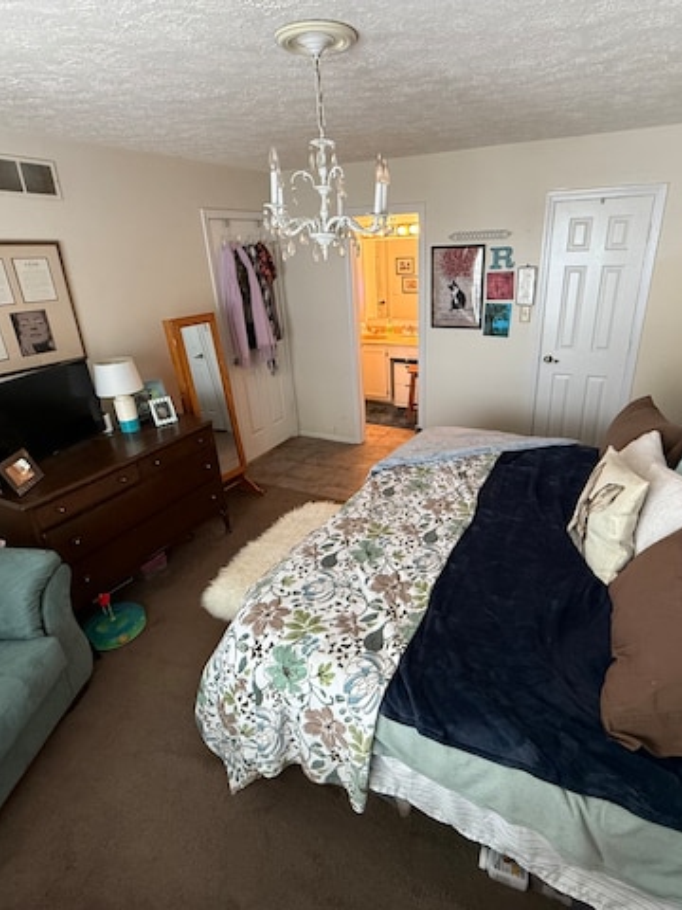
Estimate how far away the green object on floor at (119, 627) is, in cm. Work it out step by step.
Edge pixels: (87, 636), (146, 615)
Actual size ≈ 31.6 cm
Size in the image = √((146 − 87)² + (636 − 615)²) = 63 px
Focal length ≈ 470 px
Distance = focal length × actual size / size in the image = 470 × 31.6 / 63 = 235.7 cm
